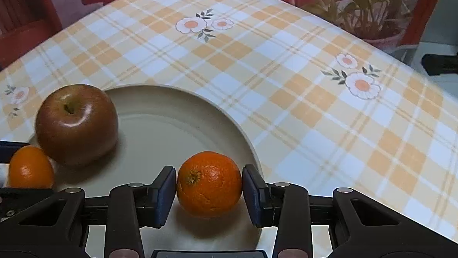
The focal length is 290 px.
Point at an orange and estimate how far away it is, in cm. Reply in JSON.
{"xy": [208, 187], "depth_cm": 13.1}
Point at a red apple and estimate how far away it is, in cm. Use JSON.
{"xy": [75, 126], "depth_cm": 18.3}
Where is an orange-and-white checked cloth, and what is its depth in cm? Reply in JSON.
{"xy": [330, 112], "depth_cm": 24.5}
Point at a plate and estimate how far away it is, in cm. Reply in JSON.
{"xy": [167, 124], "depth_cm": 23.4}
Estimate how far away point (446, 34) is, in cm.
101.0
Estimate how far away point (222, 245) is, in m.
0.167
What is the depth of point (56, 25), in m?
0.543
